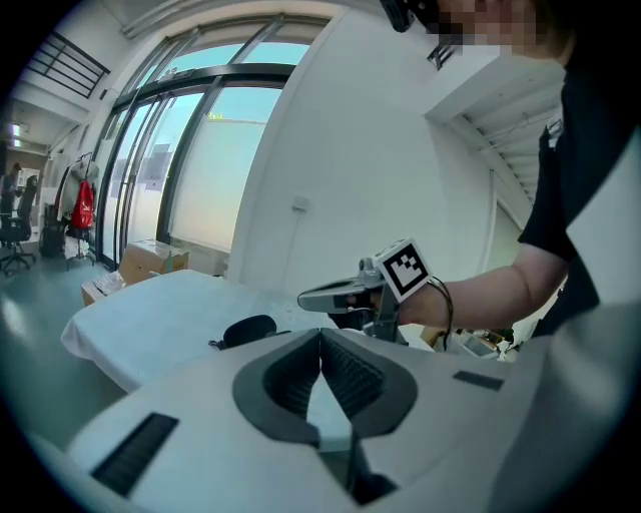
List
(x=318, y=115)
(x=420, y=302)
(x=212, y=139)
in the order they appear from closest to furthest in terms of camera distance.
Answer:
(x=420, y=302), (x=318, y=115), (x=212, y=139)

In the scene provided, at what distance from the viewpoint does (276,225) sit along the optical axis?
37.04 inches

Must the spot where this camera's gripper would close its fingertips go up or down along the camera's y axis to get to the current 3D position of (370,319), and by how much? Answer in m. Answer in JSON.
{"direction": "down", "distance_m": 0.047}

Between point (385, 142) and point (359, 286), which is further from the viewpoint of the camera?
point (385, 142)

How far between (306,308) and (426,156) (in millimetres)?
1460

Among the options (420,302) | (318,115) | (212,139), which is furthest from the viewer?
(212,139)

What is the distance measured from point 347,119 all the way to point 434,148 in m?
0.798

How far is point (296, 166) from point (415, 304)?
3.291 ft

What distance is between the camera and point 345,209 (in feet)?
3.152

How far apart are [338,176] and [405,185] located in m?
0.509

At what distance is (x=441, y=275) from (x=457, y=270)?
8.79 inches

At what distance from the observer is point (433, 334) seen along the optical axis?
1.200m

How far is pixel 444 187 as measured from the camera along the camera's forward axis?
1010 mm

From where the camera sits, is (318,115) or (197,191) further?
(197,191)

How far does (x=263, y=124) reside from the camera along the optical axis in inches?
44.53

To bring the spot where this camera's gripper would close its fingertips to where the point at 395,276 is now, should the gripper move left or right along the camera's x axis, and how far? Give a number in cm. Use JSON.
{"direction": "right", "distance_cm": 8.4}

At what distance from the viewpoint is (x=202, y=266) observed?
1433mm

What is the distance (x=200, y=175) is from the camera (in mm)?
1144

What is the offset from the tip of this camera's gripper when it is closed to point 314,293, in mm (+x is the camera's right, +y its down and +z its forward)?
(-17, 3, 107)

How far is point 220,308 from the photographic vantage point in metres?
0.470

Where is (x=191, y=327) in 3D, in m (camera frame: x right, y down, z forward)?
(-0.366, 0.206, 0.328)

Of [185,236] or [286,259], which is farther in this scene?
[185,236]

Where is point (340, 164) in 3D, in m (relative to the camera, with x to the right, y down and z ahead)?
(0.128, -0.603, 0.921)

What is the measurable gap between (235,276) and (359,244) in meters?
0.863

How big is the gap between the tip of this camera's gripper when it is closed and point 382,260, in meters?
0.108

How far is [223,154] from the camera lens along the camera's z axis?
1138 mm

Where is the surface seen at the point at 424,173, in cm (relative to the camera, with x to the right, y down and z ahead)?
(81.7, -64.3, 97.8)
